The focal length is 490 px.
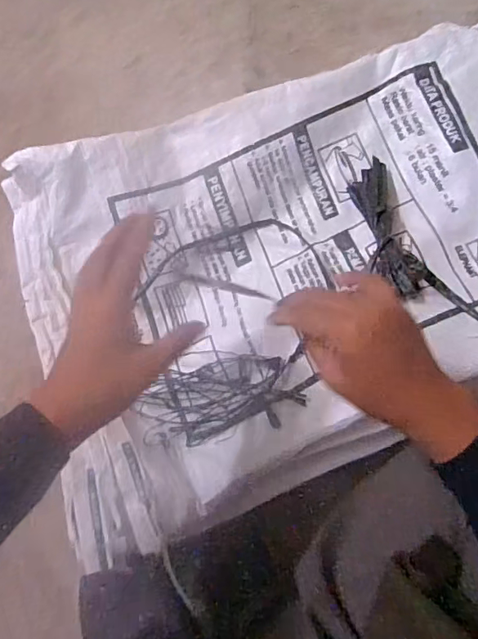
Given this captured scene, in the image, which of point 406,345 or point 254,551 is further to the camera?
point 254,551

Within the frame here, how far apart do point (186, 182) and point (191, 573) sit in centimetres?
39.7

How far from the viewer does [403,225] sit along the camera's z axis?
0.539 m

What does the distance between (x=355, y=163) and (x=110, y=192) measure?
29.1 centimetres

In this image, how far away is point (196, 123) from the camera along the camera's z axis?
56.6 cm

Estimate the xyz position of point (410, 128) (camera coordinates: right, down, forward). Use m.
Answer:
(0.208, -0.231, 0.553)

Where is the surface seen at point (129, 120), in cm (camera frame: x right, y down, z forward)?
(-18.1, -33.7, 80.5)

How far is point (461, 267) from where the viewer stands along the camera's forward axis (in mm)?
513

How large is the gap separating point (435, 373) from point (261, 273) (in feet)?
0.953

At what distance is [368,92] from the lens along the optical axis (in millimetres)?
563

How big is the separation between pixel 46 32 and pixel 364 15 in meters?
0.563

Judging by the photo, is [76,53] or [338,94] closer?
[338,94]

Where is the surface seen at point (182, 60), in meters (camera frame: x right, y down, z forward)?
(-0.095, -0.447, 0.801)

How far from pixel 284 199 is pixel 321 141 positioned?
0.085 m

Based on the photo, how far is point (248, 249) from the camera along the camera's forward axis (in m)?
0.585

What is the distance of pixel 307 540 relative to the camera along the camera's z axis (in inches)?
18.60

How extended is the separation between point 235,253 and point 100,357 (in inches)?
11.75

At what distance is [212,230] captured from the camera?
578 mm

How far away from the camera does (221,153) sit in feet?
1.861

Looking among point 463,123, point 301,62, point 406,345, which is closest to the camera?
point 406,345

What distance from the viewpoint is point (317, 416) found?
1.611 feet

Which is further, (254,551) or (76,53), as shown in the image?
(76,53)

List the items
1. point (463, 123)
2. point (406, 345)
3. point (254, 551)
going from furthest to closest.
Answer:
point (463, 123), point (254, 551), point (406, 345)
